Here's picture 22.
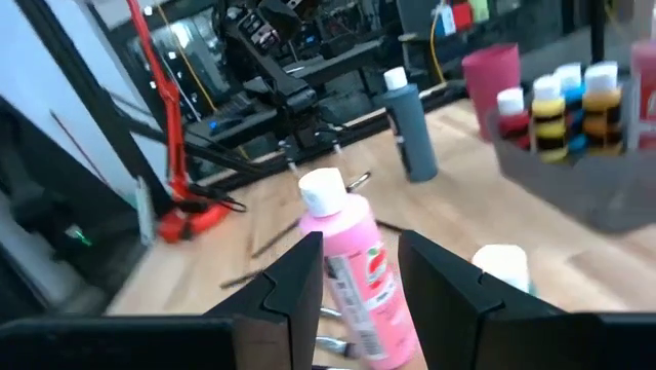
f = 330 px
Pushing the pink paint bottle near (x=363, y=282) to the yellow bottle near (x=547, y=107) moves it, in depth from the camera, farther
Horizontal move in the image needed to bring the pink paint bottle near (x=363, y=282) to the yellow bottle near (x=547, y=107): right.
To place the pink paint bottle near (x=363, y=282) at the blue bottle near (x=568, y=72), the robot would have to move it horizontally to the right in the image.
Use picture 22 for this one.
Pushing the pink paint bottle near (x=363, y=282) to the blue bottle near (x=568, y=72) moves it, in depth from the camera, farther
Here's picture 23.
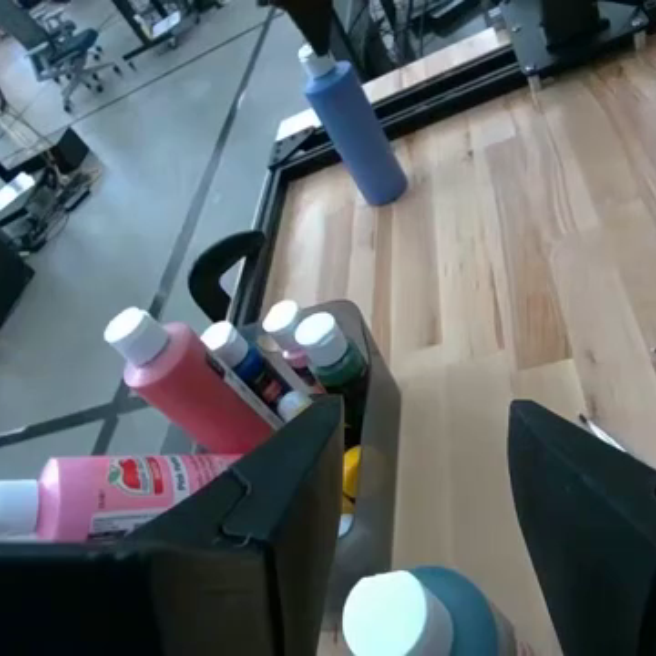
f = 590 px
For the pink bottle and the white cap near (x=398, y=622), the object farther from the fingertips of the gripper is the pink bottle.
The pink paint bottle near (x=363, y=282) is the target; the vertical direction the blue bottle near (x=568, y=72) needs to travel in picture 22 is down.
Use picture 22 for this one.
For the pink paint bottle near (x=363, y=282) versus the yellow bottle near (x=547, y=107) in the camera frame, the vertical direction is down.
